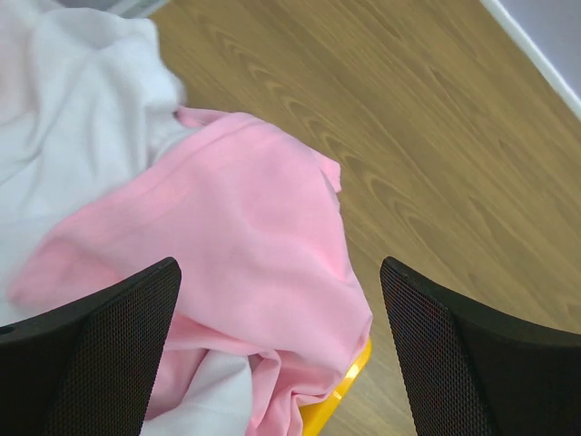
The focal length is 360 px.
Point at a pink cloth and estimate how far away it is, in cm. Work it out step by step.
Pixel: (239, 203)
Endpoints: (122, 188), (343, 375)
Apparent span = sqrt((343 - 122)^2 + (375 - 188)^2) = 289 px
Physical span ≈ 18.6 cm
Depth = focal length * physical span / apparent span = 360 * 18.6 / 289 = 23.2 cm
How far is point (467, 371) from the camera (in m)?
0.076
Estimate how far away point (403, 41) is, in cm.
40.8
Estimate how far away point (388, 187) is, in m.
0.370
